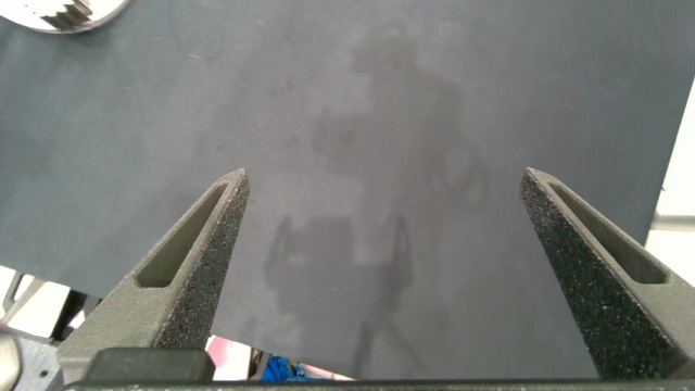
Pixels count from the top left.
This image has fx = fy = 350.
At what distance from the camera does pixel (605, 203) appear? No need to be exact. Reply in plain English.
Looks like 35 centimetres.
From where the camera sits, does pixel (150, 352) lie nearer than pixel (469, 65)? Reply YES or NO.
YES
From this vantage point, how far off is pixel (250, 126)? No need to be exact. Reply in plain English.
Pixel (250, 126) sits about 32 centimetres away.
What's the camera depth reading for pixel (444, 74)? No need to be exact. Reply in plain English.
Pixel (444, 74) sits about 34 centimetres away.
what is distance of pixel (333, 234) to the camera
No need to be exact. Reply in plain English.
Somewhere near 32 centimetres.
